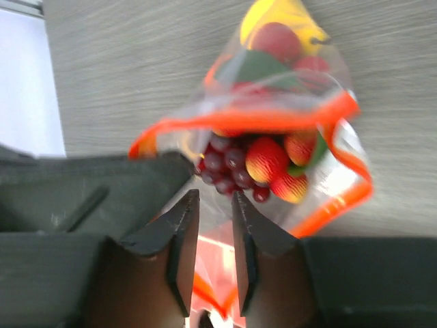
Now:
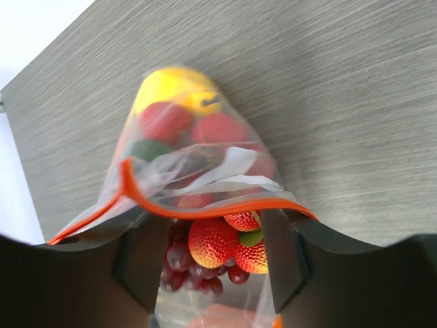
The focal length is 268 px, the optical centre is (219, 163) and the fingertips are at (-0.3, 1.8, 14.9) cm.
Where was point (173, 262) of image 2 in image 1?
[229, 160]
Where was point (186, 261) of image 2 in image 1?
[239, 165]
